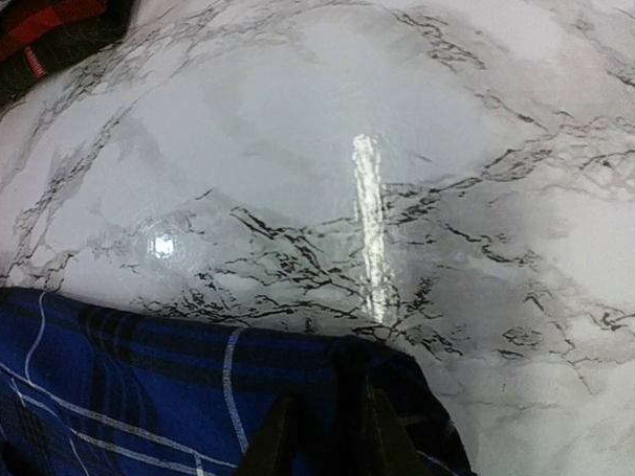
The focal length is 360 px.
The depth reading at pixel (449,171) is twelve centimetres.
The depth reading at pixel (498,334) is eleven centimetres.
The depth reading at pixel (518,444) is ten centimetres.
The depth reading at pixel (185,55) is fifteen centimetres.
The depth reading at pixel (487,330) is eleven centimetres.
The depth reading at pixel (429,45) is twelve centimetres.
